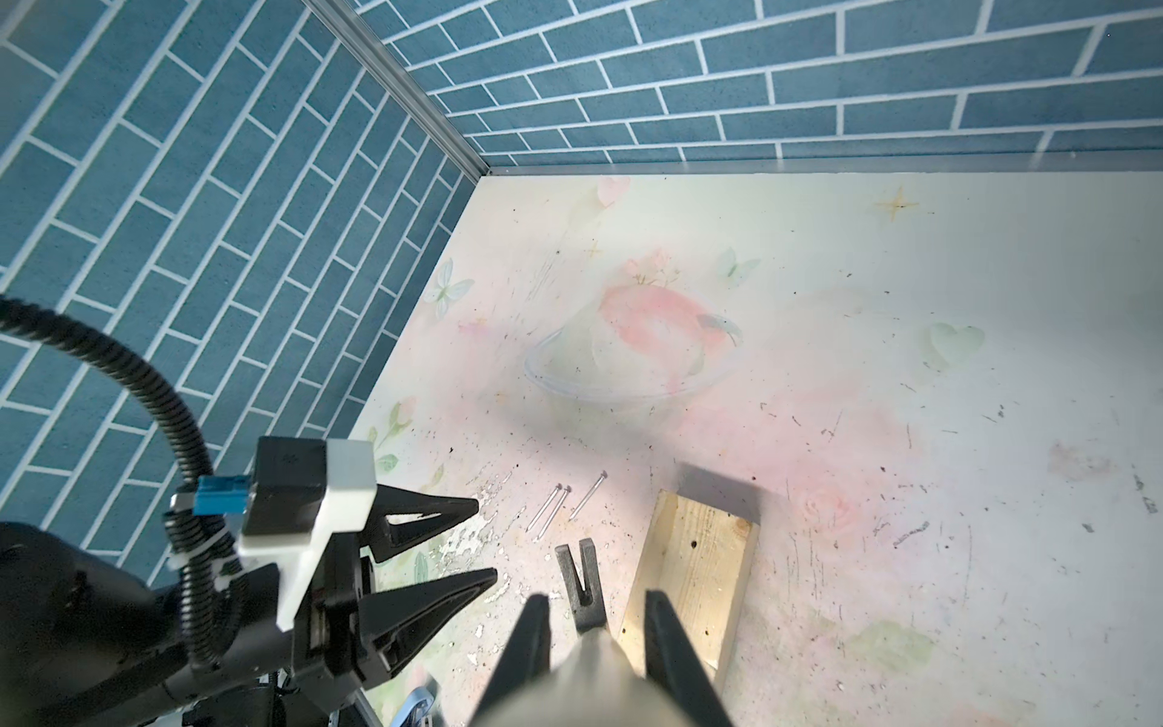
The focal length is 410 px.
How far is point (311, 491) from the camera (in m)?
0.170
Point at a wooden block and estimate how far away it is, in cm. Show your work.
Location: (700, 543)
Endpoints: (634, 578), (740, 606)
Apparent span = sqrt((740 - 634)^2 + (606 - 578)^2) = 110 px
True span: about 8.3 cm
Depth = focal length * true span / apparent span = 410 * 8.3 / 110 = 30.9 cm
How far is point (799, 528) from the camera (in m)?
0.335
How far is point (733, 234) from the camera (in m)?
0.459
